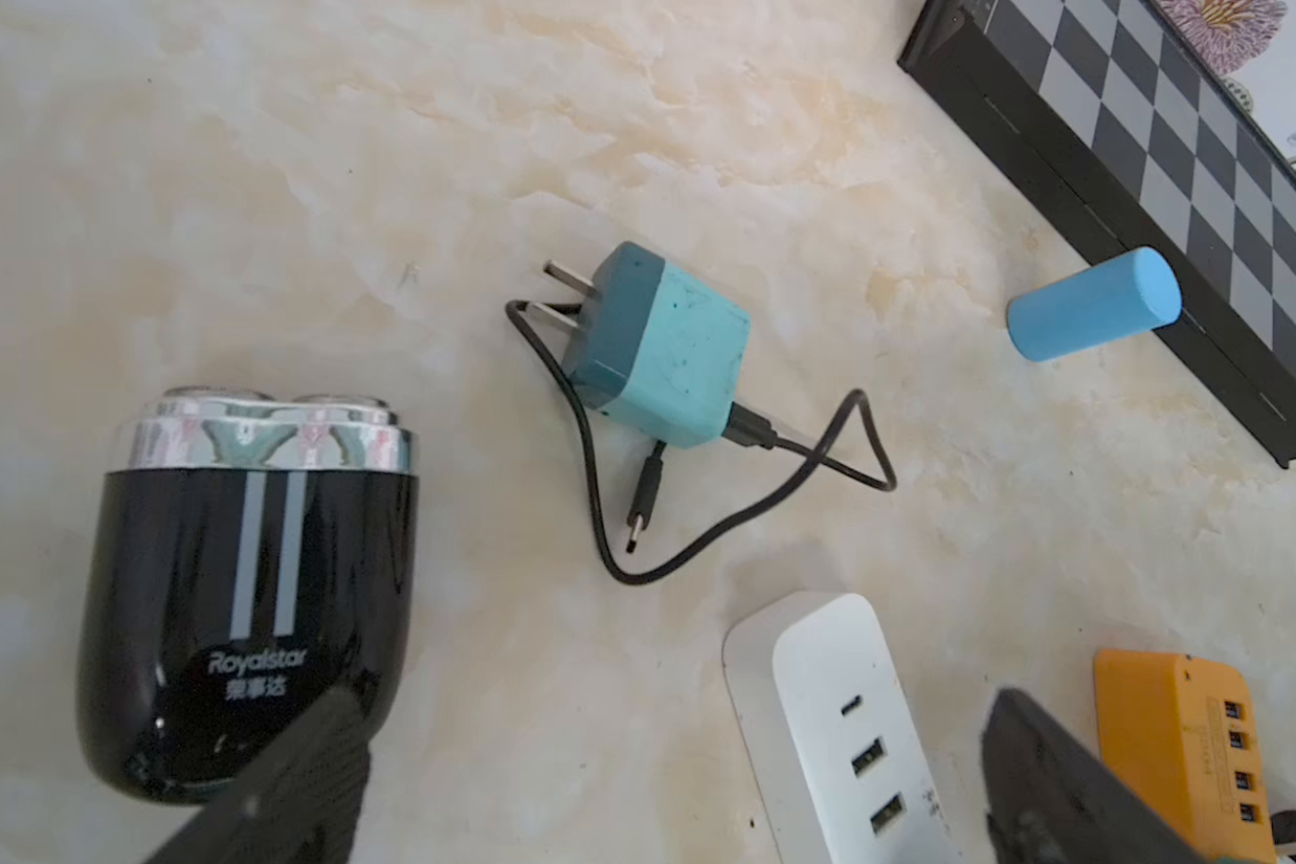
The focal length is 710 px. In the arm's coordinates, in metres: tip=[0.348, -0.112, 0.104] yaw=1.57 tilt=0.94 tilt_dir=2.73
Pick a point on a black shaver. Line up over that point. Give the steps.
Black shaver: pixel (259, 496)
Spot straight below the gripper: (491, 687)
Error right in the image ≈ -0.056 m
Error up in the image ≈ 0.035 m
Image right, in the arm's axes = (cos(yaw), sin(yaw)) = (cos(1.57), sin(1.57)) = (0.001, 1.000)
Image up, in the arm's axes = (-sin(yaw), cos(yaw)) = (-1.000, 0.001)
Move = error right * image right + error up * image up = -0.056 * (0.001, 1.000) + 0.035 * (-1.000, 0.001) = (-0.035, -0.056) m
New position = tip + move = (0.348, -0.112) + (-0.035, -0.056) = (0.313, -0.168) m
Length of the move = sqrt((-0.035)^2 + (-0.056)^2) = 0.066 m
Lined up before moving (within 0.02 m)? 0.066 >= 0.02, so no
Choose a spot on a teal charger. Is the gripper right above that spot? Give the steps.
Teal charger: pixel (656, 348)
Spot straight below the gripper: (491, 687)
Error right in the image ≈ 0.029 m
Error up in the image ≈ 0.078 m
Image right, in the arm's axes = (cos(yaw), sin(yaw)) = (cos(1.57), sin(1.57)) = (0.001, 1.000)
Image up, in the arm's axes = (-sin(yaw), cos(yaw)) = (-1.000, 0.001)
Move = error right * image right + error up * image up = 0.029 * (0.001, 1.000) + 0.078 * (-1.000, 0.001) = (-0.078, 0.029) m
New position = tip + move = (0.348, -0.112) + (-0.078, 0.029) = (0.270, -0.083) m
Length of the move = sqrt((-0.078)^2 + 0.029^2) = 0.083 m
Lined up (within 0.02 m)? 0.083 >= 0.02, so no
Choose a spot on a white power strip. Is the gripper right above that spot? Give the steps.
White power strip: pixel (824, 714)
Spot straight below the gripper: (491, 687)
Error right in the image ≈ 0.083 m
Error up in the image ≈ -0.008 m
Image right, in the arm's axes = (cos(yaw), sin(yaw)) = (cos(1.57), sin(1.57)) = (0.001, 1.000)
Image up, in the arm's axes = (-sin(yaw), cos(yaw)) = (-1.000, 0.001)
Move = error right * image right + error up * image up = 0.083 * (0.001, 1.000) + (-0.008) * (-1.000, 0.001) = (0.008, 0.083) m
New position = tip + move = (0.348, -0.112) + (0.008, 0.083) = (0.356, -0.029) m
Length of the move = sqrt(0.008^2 + 0.083^2) = 0.083 m
Lined up (within 0.02 m)? 0.083 >= 0.02, so no
